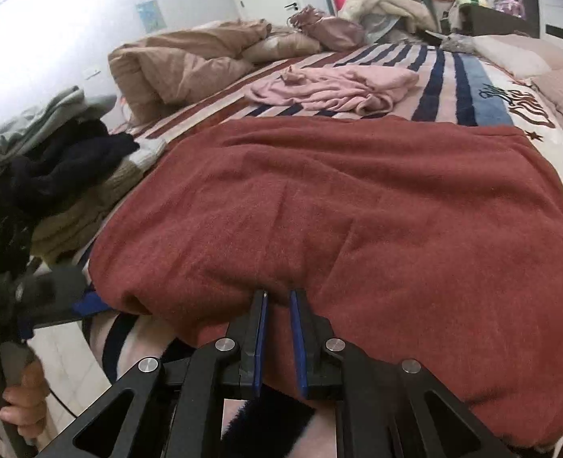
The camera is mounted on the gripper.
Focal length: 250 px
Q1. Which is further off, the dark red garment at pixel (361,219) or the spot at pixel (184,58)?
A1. The spot at pixel (184,58)

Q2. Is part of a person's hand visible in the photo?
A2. Yes, some fingers can be seen at the lower left edge.

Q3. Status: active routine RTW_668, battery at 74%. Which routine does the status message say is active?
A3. RTW_668

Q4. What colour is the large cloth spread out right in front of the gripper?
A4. Dark brownish red

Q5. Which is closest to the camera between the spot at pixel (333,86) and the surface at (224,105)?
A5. The spot at pixel (333,86)

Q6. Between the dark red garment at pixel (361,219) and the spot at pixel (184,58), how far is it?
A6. Around 72.1cm

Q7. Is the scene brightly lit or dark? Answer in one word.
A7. Bright

